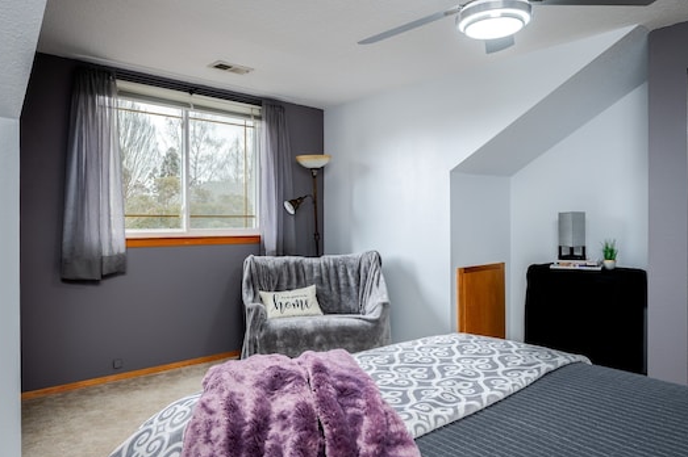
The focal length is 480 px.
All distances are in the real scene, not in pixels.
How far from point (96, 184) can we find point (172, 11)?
147 centimetres

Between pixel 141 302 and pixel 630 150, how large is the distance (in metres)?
3.96

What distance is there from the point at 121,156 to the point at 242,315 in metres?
1.67

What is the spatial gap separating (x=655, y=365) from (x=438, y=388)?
2.17 metres

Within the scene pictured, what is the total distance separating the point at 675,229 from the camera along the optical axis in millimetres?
2858

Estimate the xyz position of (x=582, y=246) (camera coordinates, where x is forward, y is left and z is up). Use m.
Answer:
(3.77, -1.89, -0.14)

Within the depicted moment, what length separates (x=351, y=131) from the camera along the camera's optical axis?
4759 mm

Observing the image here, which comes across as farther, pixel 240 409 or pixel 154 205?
pixel 154 205

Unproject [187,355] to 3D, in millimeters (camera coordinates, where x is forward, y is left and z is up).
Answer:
(4050, 1293, -1052)

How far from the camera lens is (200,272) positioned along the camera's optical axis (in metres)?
4.13

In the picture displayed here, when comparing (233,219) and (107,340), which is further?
(233,219)

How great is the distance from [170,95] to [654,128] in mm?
3547

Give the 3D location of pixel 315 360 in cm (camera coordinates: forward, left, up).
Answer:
(126, 7, -34)

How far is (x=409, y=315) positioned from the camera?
4.19 metres

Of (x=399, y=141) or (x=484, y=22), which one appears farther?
(x=399, y=141)

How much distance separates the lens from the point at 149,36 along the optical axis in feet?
10.0

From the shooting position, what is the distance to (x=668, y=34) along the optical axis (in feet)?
9.56

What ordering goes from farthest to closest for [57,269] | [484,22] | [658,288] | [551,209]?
1. [551,209]
2. [57,269]
3. [658,288]
4. [484,22]

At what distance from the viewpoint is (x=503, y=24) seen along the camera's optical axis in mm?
1928

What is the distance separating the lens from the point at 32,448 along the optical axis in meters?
2.60

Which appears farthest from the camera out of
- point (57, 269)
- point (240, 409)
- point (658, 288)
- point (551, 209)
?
point (551, 209)

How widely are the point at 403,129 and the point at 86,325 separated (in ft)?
9.69

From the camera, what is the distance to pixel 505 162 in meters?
4.09
